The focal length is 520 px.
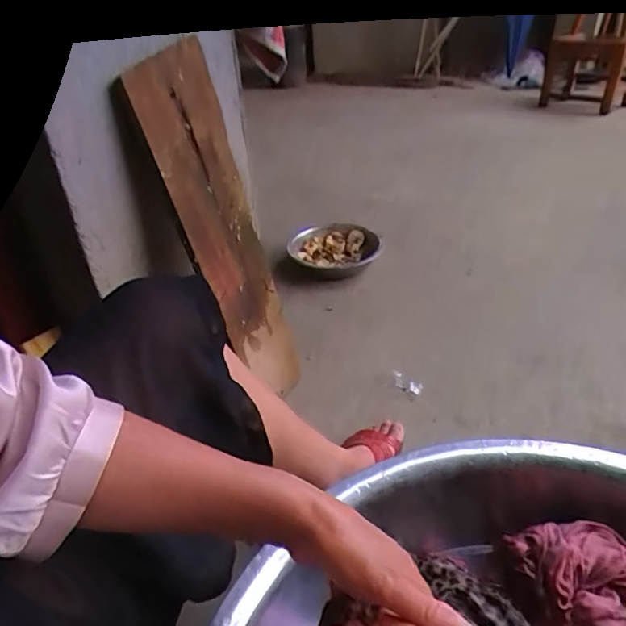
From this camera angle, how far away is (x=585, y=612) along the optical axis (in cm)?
54.0

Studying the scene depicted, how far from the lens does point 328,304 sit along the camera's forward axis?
124.6 centimetres

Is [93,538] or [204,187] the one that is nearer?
[93,538]

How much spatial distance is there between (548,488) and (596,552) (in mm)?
79

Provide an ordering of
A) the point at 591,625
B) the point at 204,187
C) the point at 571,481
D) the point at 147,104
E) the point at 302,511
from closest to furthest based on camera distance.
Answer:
the point at 302,511, the point at 591,625, the point at 571,481, the point at 147,104, the point at 204,187

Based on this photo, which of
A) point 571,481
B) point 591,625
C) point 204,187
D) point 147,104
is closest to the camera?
point 591,625

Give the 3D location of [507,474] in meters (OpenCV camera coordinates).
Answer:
(0.227, 0.188, 0.611)

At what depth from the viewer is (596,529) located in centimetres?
57.8

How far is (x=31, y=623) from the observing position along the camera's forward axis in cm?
36.0

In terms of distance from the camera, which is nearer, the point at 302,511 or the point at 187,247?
the point at 302,511

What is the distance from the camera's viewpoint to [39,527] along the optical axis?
329 millimetres

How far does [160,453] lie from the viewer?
1.177ft

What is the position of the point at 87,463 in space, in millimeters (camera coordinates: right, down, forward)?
(-144, 96, 336)

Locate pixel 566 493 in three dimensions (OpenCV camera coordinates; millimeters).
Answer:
(294, 209, 609)

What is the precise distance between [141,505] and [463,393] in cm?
75.9

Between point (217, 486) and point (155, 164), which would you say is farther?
point (155, 164)

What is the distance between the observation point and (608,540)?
56.9 cm

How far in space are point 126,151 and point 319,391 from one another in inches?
23.01

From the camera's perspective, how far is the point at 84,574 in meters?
0.39

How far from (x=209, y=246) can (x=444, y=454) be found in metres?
0.49

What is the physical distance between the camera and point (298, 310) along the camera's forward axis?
1.28 m

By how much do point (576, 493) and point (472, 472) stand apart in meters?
0.12

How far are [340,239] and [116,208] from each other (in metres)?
0.81
